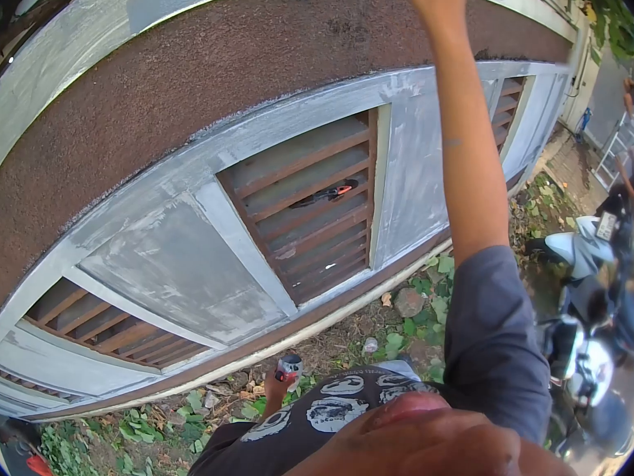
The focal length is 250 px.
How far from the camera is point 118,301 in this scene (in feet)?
1.546

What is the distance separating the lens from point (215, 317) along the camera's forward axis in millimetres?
751

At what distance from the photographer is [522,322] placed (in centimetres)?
19.9

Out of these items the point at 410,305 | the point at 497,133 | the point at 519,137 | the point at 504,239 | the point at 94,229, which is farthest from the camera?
the point at 410,305

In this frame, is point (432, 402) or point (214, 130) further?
point (214, 130)

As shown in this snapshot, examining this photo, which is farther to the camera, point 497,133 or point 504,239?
point 497,133

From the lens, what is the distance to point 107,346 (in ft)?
1.992

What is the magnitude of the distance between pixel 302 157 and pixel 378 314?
1286 mm

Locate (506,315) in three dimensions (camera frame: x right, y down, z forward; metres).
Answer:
(0.206, 0.084, 0.207)

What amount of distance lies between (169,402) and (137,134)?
1752mm

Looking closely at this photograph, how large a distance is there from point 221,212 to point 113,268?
0.903 ft

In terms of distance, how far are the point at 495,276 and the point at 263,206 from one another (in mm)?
482

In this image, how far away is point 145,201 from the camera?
1.123ft

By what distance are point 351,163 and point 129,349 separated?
1.004 m

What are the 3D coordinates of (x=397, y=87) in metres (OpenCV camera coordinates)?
(0.159, -0.293, 0.412)

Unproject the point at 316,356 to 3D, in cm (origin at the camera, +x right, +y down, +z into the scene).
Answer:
(0.0, 73.0, 143.6)

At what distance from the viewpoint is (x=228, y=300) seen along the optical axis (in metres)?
0.711

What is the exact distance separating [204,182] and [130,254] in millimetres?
225

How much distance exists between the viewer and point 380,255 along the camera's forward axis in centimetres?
100.6

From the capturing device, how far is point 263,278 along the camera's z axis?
2.344 feet

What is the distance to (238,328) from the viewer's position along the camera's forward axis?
89.9 centimetres

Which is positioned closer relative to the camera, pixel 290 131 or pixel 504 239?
pixel 504 239

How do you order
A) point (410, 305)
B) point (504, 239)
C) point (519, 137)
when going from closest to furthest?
point (504, 239) < point (519, 137) < point (410, 305)
